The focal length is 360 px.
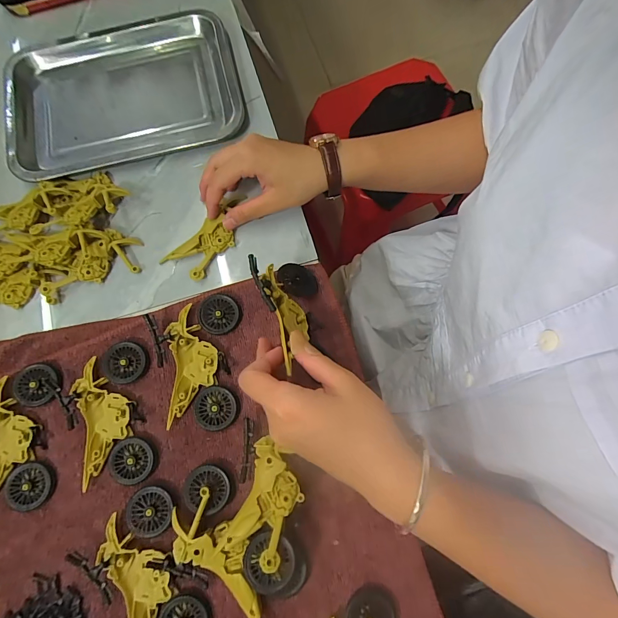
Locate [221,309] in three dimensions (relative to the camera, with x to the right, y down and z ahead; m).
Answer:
(-0.081, 0.000, 0.326)

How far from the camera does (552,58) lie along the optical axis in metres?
0.197

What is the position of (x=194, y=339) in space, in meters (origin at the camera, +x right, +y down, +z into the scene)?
(-0.104, 0.027, 0.321)

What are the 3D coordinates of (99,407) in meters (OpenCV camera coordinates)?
(-0.183, 0.085, 0.307)

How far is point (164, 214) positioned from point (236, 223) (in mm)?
83

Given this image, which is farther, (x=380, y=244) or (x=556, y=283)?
(x=380, y=244)

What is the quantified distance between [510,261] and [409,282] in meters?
0.221

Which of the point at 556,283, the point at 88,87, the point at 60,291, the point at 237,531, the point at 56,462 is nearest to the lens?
the point at 556,283

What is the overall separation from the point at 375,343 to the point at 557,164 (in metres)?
0.299

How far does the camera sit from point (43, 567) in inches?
11.12

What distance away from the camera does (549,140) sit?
7.44 inches

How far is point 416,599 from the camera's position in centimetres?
27.5

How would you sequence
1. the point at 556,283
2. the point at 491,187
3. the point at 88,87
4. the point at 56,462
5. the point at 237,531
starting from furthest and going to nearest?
the point at 88,87
the point at 56,462
the point at 237,531
the point at 491,187
the point at 556,283

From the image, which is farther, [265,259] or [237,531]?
[265,259]

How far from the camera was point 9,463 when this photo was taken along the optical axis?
0.297 m

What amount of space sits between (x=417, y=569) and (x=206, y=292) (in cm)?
29.1

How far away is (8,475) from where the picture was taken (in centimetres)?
29.5

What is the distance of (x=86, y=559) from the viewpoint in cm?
27.3

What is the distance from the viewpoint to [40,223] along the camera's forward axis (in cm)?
34.2

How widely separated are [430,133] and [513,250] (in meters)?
0.196

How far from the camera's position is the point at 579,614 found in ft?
0.713

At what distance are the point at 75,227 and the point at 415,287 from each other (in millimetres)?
364
